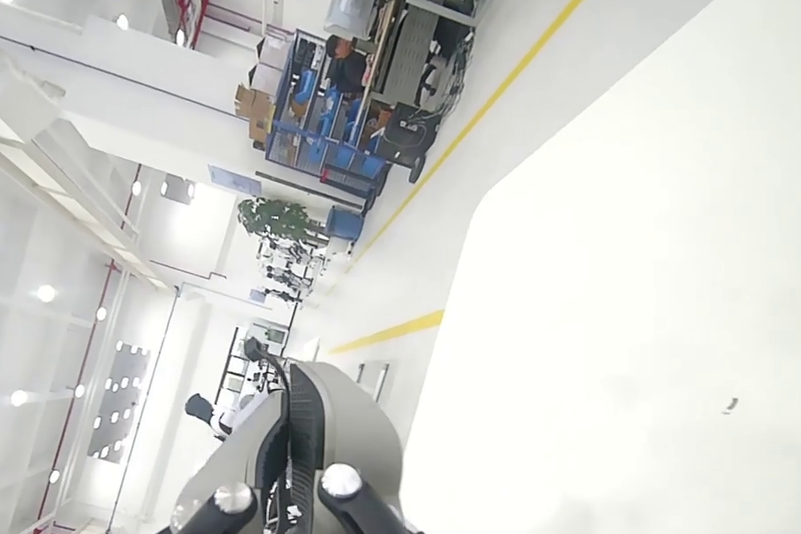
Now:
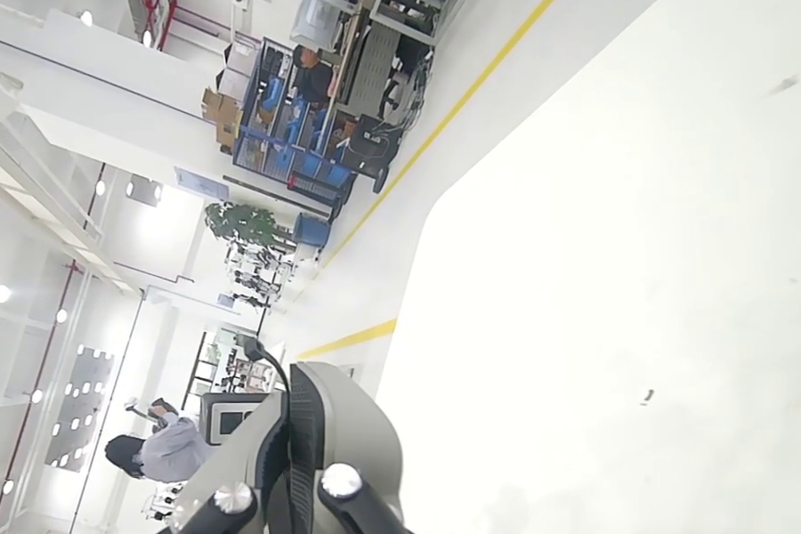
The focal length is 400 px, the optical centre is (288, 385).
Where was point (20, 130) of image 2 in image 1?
[62, 136]
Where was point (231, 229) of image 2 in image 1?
[264, 224]
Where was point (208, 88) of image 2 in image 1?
[241, 84]
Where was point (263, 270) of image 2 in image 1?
[295, 264]
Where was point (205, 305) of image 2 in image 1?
[237, 301]
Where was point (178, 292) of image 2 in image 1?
[211, 288]
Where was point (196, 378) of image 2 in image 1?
[228, 373]
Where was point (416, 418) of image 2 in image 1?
[463, 420]
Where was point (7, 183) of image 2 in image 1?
[51, 188]
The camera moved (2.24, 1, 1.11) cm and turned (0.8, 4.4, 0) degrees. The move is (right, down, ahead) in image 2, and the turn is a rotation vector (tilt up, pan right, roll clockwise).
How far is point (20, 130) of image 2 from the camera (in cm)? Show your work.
Same point in image 1: (62, 136)
Lens distortion: small
Corrected for the turn = (62, 136) rotated by (-0.8, -4.4, 0) degrees = (22, 132)
Parallax in x = 22 - 20 = 2 px, too small to triangulate
Depth ≈ 492.7 cm
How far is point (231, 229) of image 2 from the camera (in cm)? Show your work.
Same point in image 1: (264, 224)
Lens distortion: small
Corrected for the turn = (264, 224) rotated by (-0.8, -4.4, 0) degrees = (233, 229)
Parallax in x = 233 - 231 = 2 px, too small to triangulate
Depth ≈ 588.1 cm
